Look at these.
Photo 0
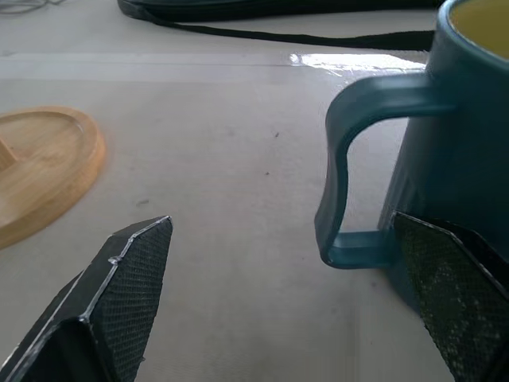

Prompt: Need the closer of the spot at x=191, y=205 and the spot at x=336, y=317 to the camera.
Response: the spot at x=336, y=317

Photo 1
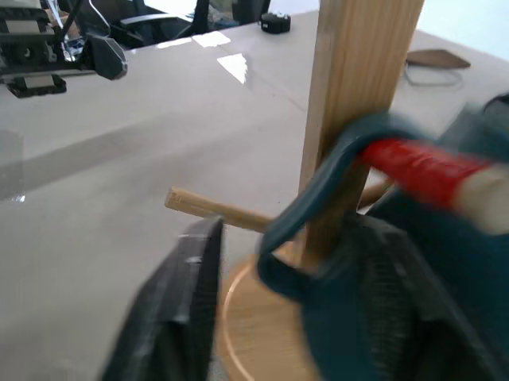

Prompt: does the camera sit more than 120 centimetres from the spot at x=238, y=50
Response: nope

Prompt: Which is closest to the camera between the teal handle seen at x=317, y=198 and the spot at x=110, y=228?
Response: the teal handle seen at x=317, y=198

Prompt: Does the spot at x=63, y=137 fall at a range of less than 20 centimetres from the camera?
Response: nope

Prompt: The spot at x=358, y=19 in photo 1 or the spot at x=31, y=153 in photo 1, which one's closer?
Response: the spot at x=358, y=19 in photo 1

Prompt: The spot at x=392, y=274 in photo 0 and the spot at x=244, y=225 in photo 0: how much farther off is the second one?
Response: 2.8 centimetres

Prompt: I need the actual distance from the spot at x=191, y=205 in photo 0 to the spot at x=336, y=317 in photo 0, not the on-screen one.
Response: 8.7 centimetres

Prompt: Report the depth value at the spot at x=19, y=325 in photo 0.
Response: 12.5 centimetres

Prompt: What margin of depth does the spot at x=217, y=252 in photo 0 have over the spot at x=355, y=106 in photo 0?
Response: 6.1 centimetres

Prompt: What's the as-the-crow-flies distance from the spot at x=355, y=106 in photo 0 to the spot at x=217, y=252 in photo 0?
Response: 8.8 centimetres

